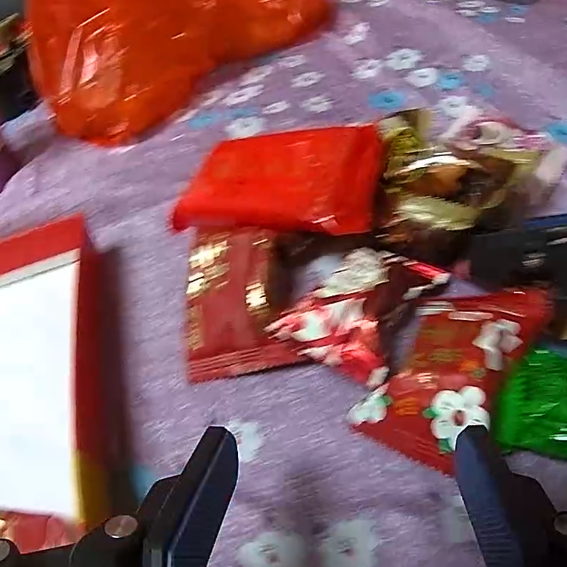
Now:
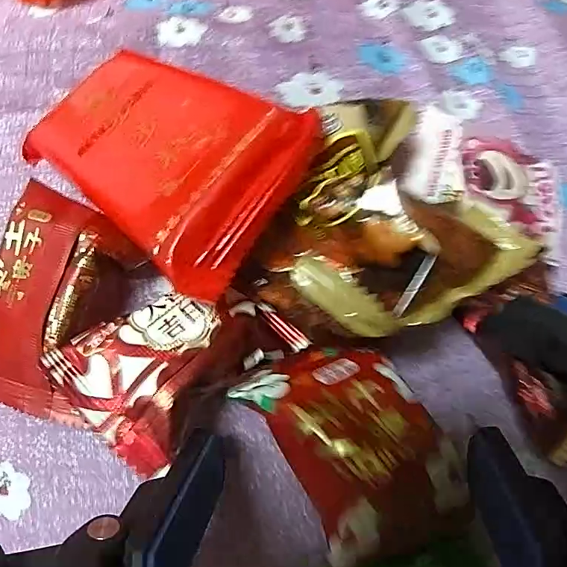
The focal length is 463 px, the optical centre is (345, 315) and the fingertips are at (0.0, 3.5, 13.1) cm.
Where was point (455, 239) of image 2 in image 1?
[489, 163]
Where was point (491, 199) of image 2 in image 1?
[500, 146]
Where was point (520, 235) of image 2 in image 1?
[525, 152]
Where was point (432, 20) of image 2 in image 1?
[407, 61]
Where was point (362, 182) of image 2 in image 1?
[419, 150]
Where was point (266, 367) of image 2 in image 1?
[425, 295]
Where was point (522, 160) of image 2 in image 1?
[509, 125]
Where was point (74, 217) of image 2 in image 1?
[246, 230]
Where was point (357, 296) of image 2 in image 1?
[447, 206]
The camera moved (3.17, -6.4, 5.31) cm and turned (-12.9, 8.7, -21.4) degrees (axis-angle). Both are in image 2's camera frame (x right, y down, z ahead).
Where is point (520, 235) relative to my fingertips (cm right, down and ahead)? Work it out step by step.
In image 1: (525, 152)
Lens distortion: significant, but it mostly cancels in the depth
With the camera's turn undone = (525, 152) rotated by (12.9, -8.7, 21.4) degrees = (529, 109)
Disparity in y = 109 − 235 = -126 px
Pixels from centre = 109 − 315 = -206 px
Depth = (focal length × move down − pixels from centre × move ahead) / disparity = (463 × (-6.4) − (-206) × 5.31) / (-126) = (-2963.2 − (-1093.86)) / (-126) = -1869.34 / (-126) = 14.8 cm
Right of the camera ≈ 5.9 cm
Down from the camera ≈ -2.7 cm
Offset = (right, down, depth) − fingertips = (5.9, -2.7, 14.8) − (0.0, 3.5, 13.1) = (5.9, -6.2, 1.7) cm
Between the fingers? no
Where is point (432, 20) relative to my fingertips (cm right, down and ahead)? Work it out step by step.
In image 1: (407, 61)
Lens distortion: too large to triangulate
Depth ≈ 19.6 cm
Right of the camera ≈ 4.4 cm
Down from the camera ≈ -14.9 cm
Offset = (right, down, depth) − fingertips = (4.4, -14.9, 19.6) − (0.0, 3.5, 13.1) = (4.4, -18.4, 6.5) cm
Between the fingers? no
